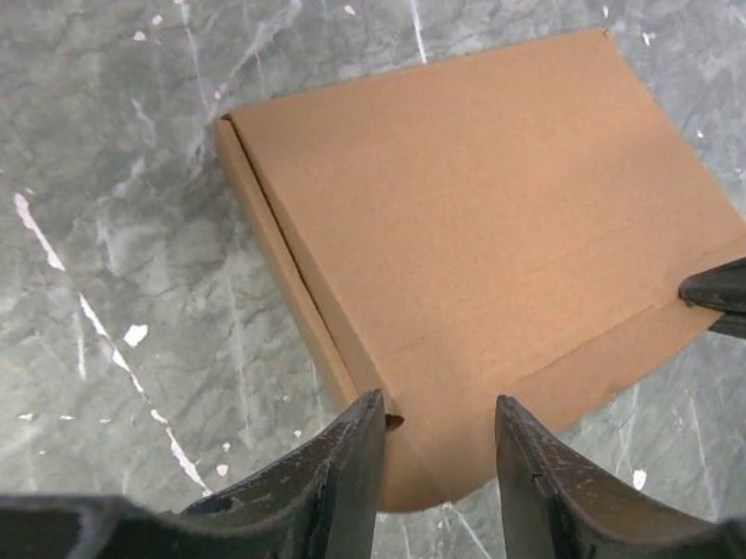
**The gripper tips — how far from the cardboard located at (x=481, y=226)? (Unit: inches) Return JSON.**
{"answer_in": 3.3}

